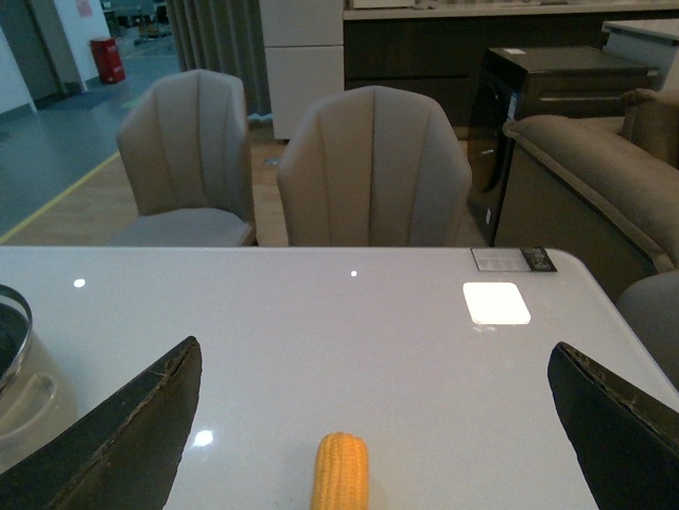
<question>Give the lateral move that would center the gripper on the corn seen at (341,473).</question>
<answer>It comes to 7 millimeters to the left.</answer>
<question>Distance from the jaw tips to the corn seen at (341,473) along the approach axis?</question>
<answer>That'd be 152 millimeters.</answer>
